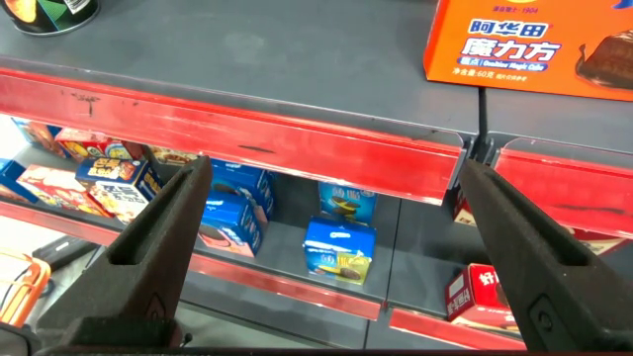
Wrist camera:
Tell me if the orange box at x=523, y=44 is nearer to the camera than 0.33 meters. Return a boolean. True
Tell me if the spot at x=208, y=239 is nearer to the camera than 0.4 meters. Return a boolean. False
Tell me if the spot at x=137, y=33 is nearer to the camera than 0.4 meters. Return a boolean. True
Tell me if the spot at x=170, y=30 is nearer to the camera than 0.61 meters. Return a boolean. True
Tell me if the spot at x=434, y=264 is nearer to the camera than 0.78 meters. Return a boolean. True
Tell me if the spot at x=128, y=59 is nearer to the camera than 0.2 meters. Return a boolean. False
